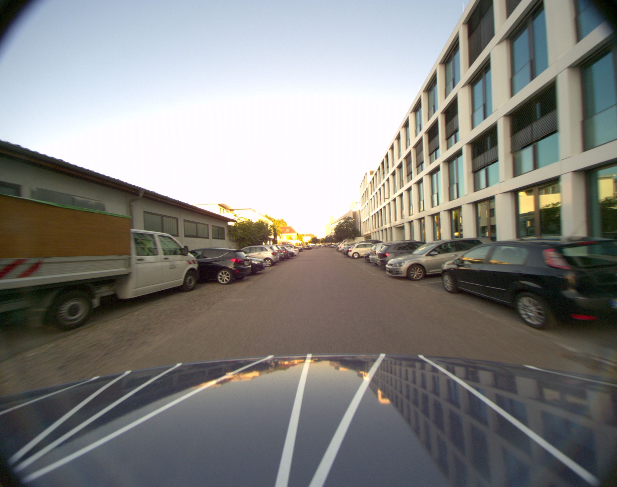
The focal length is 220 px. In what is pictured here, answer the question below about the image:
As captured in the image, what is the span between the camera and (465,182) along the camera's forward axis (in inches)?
496

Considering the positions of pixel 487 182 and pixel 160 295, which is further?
pixel 487 182

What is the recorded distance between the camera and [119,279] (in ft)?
15.0

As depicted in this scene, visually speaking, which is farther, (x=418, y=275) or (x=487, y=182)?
(x=487, y=182)

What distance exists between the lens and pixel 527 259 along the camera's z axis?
382cm

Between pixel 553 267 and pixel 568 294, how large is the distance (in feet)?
1.71

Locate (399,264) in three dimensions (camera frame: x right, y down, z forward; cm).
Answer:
(351, 74, 848)

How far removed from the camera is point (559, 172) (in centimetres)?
740

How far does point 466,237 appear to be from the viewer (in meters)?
12.7

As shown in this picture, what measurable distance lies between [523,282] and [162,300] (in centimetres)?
870

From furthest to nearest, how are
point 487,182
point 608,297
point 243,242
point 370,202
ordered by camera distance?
1. point 370,202
2. point 243,242
3. point 487,182
4. point 608,297

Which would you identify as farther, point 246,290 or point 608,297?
point 246,290

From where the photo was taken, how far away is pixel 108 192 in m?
7.78

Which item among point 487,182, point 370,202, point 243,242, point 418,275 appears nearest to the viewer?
point 418,275

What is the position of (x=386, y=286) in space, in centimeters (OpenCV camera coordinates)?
(285, 152, 807)

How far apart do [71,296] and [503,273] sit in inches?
326

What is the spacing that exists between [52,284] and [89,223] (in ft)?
3.85

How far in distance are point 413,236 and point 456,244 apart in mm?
15991

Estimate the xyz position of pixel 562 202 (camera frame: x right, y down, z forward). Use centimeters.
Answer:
(850, -144, 727)

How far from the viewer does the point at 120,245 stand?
4.65 metres

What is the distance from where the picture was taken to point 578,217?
7018mm

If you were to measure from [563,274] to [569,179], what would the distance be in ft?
21.1

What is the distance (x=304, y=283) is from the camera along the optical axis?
9.05 m
